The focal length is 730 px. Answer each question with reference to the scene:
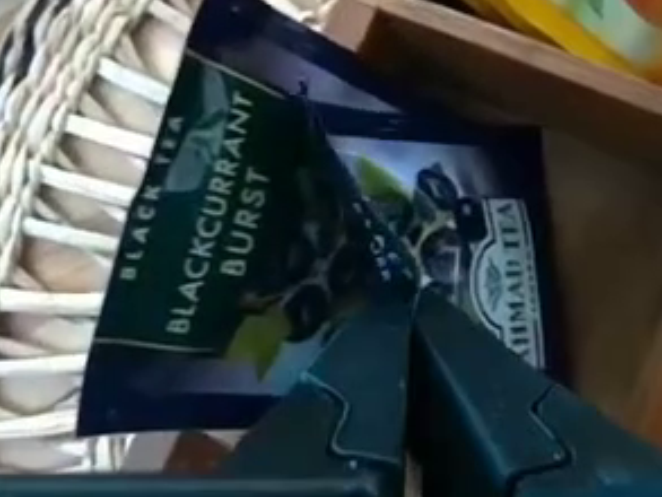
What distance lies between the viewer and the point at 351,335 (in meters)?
0.09

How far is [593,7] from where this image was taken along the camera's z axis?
111 mm

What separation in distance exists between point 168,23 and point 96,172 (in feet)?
0.14

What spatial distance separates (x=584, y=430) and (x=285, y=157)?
61 mm

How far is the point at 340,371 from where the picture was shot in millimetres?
77

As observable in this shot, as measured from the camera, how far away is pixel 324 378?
76 millimetres

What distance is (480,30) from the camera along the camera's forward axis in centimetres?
11.5

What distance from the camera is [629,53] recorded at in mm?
114

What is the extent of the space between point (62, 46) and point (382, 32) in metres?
0.10

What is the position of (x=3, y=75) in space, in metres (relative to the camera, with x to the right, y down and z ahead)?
(-0.089, -0.047, 0.197)

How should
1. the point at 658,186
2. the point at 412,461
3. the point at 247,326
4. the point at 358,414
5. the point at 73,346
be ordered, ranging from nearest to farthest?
1. the point at 358,414
2. the point at 412,461
3. the point at 247,326
4. the point at 658,186
5. the point at 73,346

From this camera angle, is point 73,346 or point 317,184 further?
point 73,346

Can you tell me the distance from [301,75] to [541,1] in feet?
0.13

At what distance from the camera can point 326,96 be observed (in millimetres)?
114

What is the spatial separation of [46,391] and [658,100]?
0.522ft

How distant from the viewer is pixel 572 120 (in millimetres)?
134

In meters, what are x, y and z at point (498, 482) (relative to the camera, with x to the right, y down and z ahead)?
(0.014, 0.020, 0.064)

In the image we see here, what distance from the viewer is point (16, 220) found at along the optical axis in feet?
0.64

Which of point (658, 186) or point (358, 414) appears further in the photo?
point (658, 186)

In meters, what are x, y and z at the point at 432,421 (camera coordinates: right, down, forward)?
(0.012, 0.020, 0.085)

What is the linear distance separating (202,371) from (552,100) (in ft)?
0.25

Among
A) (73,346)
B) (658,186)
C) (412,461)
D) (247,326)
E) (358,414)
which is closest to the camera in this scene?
(358,414)

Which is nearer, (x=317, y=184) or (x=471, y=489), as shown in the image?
(x=471, y=489)
